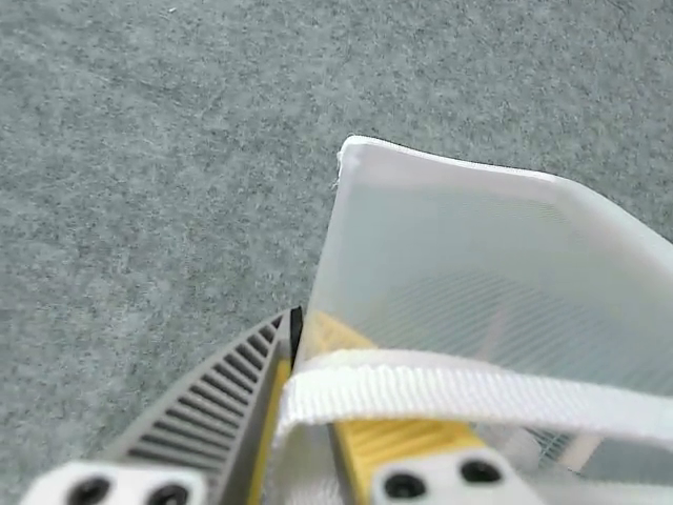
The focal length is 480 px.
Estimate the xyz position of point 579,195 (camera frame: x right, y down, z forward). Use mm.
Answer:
(122, -25, 229)

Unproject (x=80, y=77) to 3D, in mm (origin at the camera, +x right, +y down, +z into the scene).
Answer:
(-123, -85, 242)

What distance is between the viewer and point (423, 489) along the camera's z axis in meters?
0.055

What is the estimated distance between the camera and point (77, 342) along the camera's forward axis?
220 millimetres

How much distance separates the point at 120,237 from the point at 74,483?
19.7 cm

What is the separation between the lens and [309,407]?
73mm

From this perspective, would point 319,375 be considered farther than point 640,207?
No

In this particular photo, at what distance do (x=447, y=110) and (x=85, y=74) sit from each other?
0.646 feet

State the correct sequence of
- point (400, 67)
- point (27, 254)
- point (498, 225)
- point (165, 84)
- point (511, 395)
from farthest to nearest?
point (400, 67)
point (165, 84)
point (27, 254)
point (498, 225)
point (511, 395)

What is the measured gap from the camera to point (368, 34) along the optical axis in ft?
0.921

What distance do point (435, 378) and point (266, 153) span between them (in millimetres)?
201

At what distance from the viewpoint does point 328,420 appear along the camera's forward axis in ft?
0.234

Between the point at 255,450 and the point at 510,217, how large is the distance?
6.55 inches

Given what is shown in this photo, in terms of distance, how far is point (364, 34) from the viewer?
0.280 metres

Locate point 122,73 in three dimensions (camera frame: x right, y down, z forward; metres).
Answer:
(-0.104, -0.089, 0.247)

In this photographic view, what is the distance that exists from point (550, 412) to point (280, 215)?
0.193 meters

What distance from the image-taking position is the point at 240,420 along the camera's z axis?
66mm

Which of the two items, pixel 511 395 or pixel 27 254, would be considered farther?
pixel 27 254

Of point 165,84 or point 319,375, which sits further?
point 165,84

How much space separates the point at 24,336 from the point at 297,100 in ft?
0.580

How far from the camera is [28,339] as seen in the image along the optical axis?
0.216 meters

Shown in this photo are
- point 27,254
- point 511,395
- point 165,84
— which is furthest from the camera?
point 165,84

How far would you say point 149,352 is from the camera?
22.6 cm
